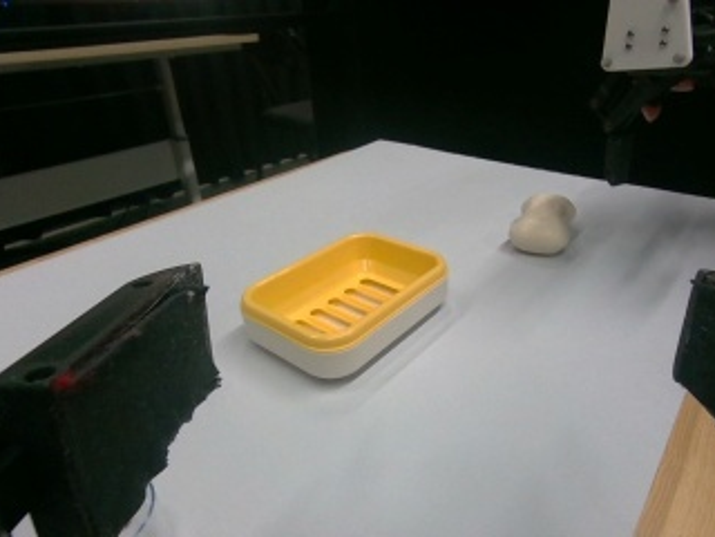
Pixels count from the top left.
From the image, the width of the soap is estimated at two inches.
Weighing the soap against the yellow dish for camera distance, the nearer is the yellow dish.
